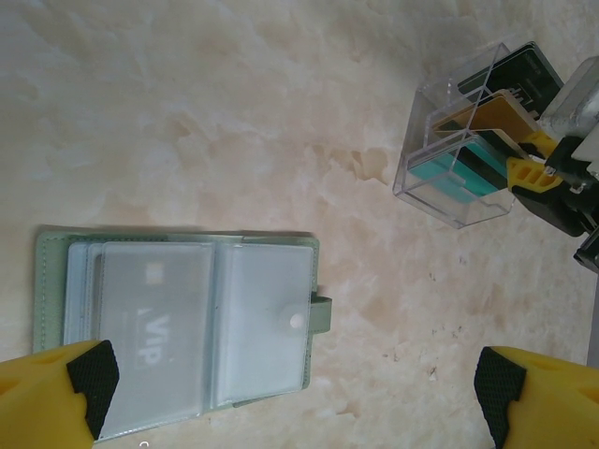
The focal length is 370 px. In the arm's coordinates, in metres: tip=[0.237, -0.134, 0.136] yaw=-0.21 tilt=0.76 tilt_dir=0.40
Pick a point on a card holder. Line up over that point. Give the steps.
Card holder: pixel (267, 309)
Going straight down, the gripper lands at: (156, 286)
Offset right in the image ≈ 0.066 m
Offset up in the image ≈ -0.023 m
Image right, in the arm's axes = (cos(yaw), sin(yaw)) = (cos(-0.21), sin(-0.21)) = (0.978, -0.208)
Image up, in the arm's axes = (-sin(yaw), cos(yaw)) = (0.208, 0.978)
Move = offset right × image right + offset up × image up = 0.066 × (0.978, -0.208) + (-0.023) × (0.208, 0.978) = (0.060, -0.036) m
Goal = tip + move = (0.237, -0.134) + (0.060, -0.036) = (0.297, -0.170) m
Distance to move = √(0.060² + (-0.036)²) = 0.070 m
Lined up before moving (within 0.02 m)? 0.070 ≥ 0.02, so no
